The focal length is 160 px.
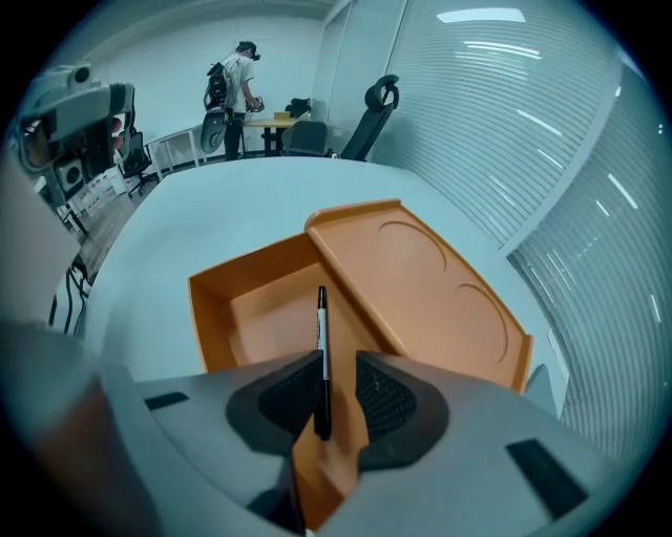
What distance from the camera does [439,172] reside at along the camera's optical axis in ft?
1.82

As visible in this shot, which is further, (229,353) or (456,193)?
(456,193)

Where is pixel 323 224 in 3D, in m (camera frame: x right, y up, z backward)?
(-0.014, 0.045, -0.151)

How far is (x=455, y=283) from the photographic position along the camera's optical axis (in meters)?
0.14

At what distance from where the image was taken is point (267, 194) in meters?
0.31

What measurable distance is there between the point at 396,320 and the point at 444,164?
2.476 ft

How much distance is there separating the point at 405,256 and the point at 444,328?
0.08 metres

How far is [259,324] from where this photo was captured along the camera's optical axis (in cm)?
15.0

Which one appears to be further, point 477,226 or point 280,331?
point 477,226

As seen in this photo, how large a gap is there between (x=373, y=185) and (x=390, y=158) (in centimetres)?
59.5

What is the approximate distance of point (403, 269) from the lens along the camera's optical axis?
0.14 meters

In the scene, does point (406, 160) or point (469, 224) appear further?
point (406, 160)

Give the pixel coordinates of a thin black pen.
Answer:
(321,346)

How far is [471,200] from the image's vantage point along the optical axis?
459 millimetres

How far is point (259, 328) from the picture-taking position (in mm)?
148

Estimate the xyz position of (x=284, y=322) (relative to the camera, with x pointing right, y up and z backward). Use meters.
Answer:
(-0.057, -0.054, -0.157)

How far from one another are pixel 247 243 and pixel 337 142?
1.75 metres

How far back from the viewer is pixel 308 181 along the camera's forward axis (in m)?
0.38

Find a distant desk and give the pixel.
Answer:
(269, 123)
